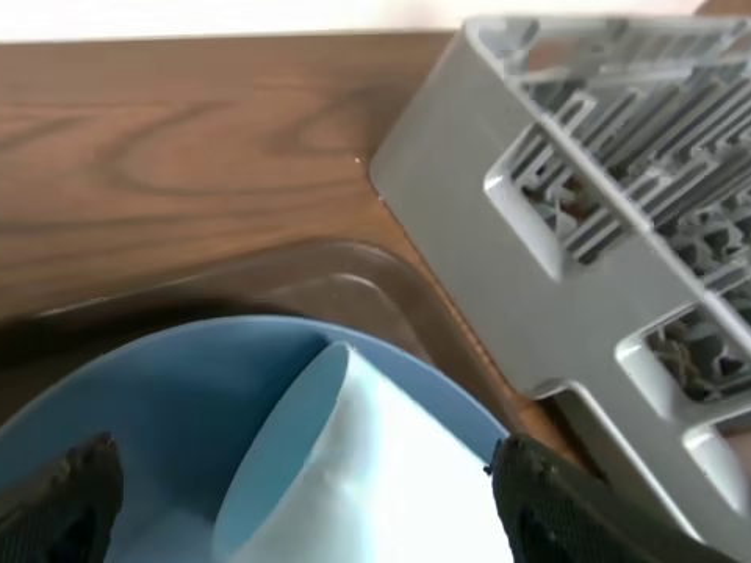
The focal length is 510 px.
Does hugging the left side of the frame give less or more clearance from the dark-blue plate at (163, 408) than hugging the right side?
less
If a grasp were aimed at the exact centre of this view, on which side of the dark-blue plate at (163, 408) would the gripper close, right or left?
right
